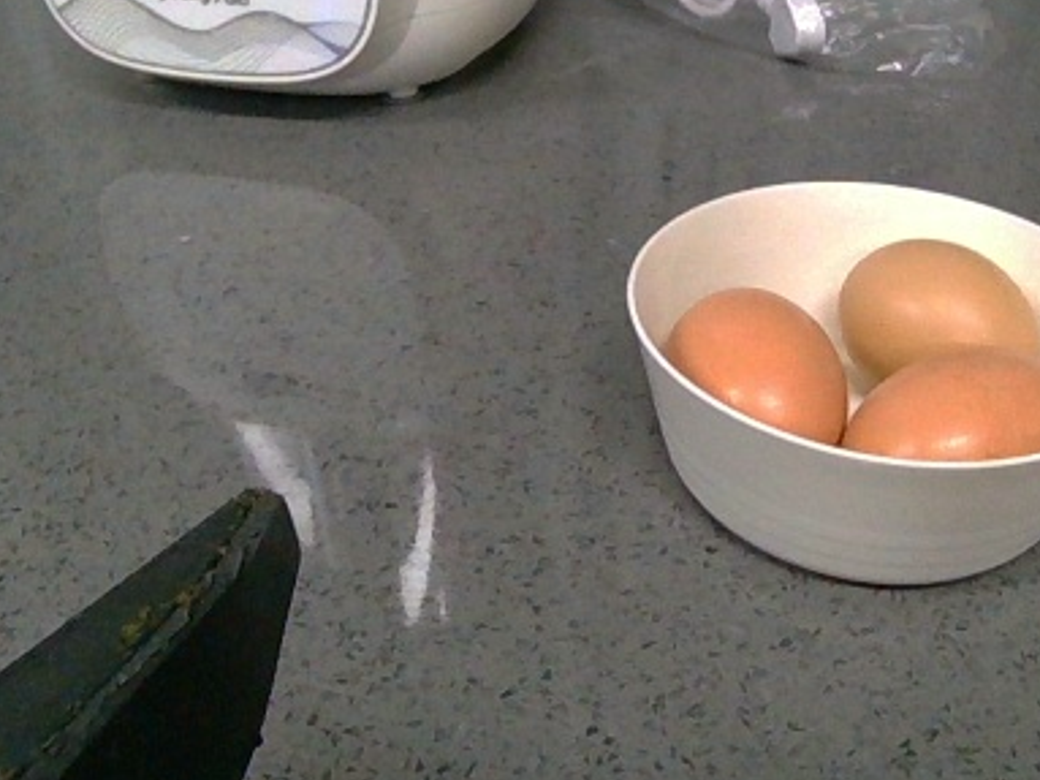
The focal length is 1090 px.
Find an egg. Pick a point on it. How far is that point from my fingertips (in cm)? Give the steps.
Where the fingertips would meet: pixel (711, 526), depth ≈ 10.0 cm
Egg: pixel (742, 343), depth ≈ 24.3 cm
Forward = object depth − fingertip depth = 24.3 − 10.0 = 14.3 cm
Right of the fingertips ≈ 1.8 cm
Down from the fingertips ≈ -0.9 cm
Distance = √(forward² + right² + down²) = √(14.3² + 1.8² + (-0.9)²) = 14.4 cm
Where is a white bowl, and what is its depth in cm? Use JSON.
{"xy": [837, 512], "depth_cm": 21.5}
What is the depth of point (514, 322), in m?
0.32
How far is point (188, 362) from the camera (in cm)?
30.4
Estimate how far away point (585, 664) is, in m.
0.22
